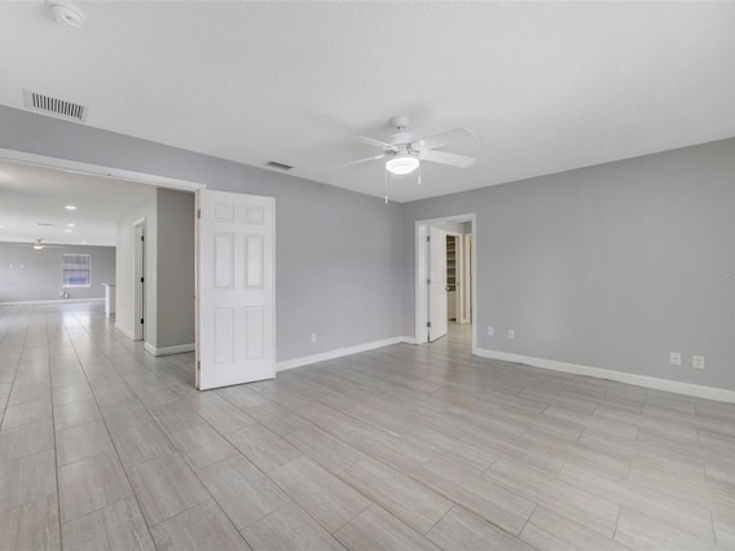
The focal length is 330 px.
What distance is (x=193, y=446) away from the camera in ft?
7.46

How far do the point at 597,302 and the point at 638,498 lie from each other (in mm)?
2622

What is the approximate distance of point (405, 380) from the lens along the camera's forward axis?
12.5 feet

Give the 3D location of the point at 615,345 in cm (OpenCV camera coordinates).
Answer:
(280, 80, 387)

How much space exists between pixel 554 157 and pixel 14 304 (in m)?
17.8

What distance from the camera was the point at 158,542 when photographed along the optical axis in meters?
1.44

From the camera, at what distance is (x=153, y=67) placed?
1.97 metres

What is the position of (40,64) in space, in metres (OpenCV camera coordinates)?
(-2.00, -1.30, 1.90)

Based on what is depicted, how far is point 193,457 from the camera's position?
2.15 meters

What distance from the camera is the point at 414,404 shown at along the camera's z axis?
10.3 ft

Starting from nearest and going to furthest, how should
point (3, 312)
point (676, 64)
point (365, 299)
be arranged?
point (676, 64), point (365, 299), point (3, 312)

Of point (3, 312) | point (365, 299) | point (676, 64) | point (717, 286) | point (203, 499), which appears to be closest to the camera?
point (203, 499)

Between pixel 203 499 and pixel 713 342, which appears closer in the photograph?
pixel 203 499

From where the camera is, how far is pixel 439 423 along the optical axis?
107 inches

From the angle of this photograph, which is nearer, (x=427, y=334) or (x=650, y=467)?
(x=650, y=467)

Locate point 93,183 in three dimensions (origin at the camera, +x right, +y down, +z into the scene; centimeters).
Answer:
(-391, -132, 446)

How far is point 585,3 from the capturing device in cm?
161

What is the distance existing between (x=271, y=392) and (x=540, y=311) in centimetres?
352

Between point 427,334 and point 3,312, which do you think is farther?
point 3,312

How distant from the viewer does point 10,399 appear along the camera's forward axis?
3.04 metres

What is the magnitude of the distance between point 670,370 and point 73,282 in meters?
18.6

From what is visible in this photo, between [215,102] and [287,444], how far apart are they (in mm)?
2591

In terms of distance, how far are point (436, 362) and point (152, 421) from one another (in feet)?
11.0
